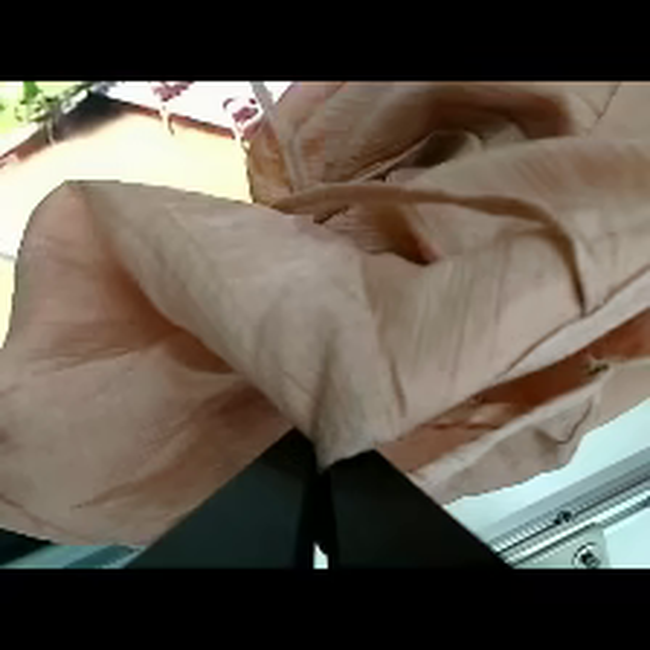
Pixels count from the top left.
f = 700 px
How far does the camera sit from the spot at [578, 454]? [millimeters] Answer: Approx. 411 millimeters
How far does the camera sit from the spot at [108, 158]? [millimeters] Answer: Approx. 288 millimeters
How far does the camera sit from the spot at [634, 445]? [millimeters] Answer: Approx. 421 millimeters
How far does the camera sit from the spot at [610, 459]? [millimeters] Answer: Approx. 420 millimeters
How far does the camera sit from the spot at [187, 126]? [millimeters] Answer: Approx. 289 millimeters
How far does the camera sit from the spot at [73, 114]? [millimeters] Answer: Approx. 281 millimeters
